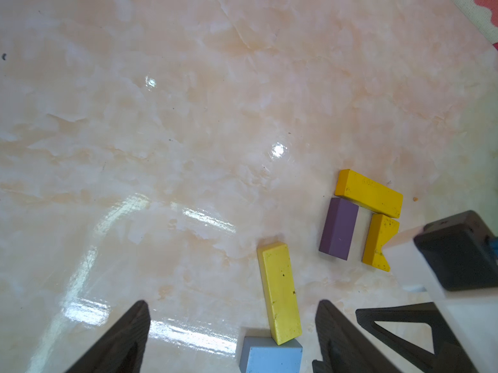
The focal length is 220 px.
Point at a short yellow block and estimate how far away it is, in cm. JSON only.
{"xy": [384, 226], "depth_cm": 26.0}
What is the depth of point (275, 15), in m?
0.237
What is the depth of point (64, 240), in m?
0.170
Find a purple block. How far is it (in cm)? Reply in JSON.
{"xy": [342, 214], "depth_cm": 23.9}
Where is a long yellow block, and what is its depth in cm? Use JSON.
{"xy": [274, 255], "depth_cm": 21.2}
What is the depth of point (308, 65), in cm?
24.8
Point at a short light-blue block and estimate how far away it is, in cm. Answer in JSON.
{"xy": [269, 361], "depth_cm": 20.8}
